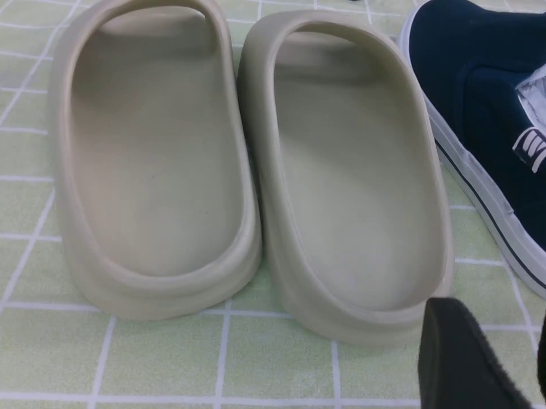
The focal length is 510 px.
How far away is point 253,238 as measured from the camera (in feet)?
0.745

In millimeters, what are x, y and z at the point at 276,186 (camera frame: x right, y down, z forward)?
(1, -8, 234)

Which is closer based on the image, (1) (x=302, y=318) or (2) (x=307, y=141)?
(1) (x=302, y=318)

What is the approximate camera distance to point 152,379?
20.8cm

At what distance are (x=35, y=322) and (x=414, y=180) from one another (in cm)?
18.7

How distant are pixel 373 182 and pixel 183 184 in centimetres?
9.8

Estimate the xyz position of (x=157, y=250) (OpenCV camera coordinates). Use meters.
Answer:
(-0.051, 0.020, 0.231)

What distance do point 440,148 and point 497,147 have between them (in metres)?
0.059

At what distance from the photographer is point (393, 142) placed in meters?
0.280

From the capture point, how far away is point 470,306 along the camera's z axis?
243 millimetres

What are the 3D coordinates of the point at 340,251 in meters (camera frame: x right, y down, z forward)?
(0.031, 0.022, 0.237)

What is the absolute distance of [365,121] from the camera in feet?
0.977

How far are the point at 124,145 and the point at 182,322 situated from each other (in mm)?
103

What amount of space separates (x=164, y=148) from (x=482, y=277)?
177 millimetres

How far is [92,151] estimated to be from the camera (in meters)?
0.266

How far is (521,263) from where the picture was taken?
0.254 meters

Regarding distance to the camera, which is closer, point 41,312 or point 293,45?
point 41,312

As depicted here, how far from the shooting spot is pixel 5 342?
0.215 meters

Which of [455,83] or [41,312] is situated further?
[455,83]

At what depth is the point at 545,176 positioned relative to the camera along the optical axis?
0.231m

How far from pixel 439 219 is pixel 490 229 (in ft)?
0.189
